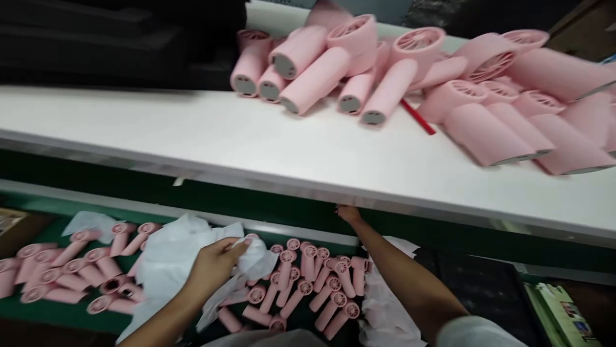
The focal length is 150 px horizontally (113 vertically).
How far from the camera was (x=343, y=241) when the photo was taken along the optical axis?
0.601 metres

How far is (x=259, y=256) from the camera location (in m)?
0.276

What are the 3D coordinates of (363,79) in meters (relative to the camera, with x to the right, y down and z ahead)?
(0.057, -0.128, 0.161)

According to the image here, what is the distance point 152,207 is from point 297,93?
29.00 inches

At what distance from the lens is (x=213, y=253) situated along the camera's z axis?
0.256 m

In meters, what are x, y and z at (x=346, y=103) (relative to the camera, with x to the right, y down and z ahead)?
(0.039, -0.094, 0.159)

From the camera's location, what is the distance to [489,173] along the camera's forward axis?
147 mm

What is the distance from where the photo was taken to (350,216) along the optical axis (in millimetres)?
469

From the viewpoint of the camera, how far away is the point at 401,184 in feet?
0.475

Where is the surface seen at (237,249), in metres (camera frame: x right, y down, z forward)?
(-0.131, 0.188, 0.279)

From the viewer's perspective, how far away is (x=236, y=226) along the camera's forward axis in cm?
49.4

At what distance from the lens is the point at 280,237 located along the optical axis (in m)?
0.542

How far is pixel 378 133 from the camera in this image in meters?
0.163
